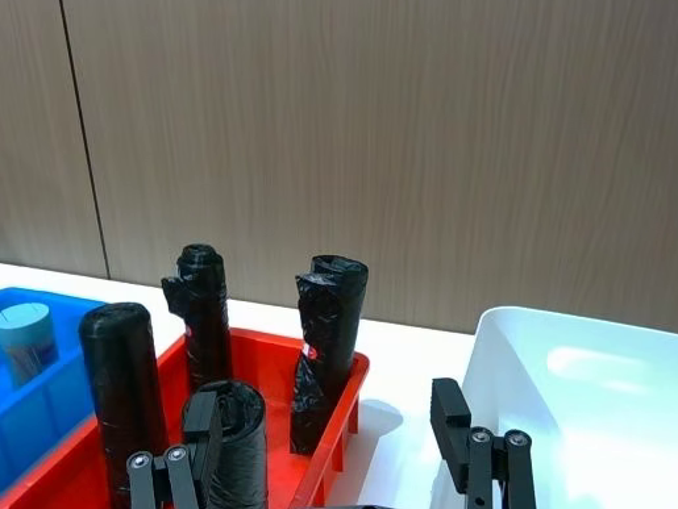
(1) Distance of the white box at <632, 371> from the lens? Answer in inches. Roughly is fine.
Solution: ~17 in
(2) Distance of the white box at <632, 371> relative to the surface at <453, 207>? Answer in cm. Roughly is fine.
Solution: ~24 cm
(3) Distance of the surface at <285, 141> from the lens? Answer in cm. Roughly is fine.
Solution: ~60 cm
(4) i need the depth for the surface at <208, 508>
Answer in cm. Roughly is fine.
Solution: ~25 cm
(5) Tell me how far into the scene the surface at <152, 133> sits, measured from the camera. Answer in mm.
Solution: ~640 mm
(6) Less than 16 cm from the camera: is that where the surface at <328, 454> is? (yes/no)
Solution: No
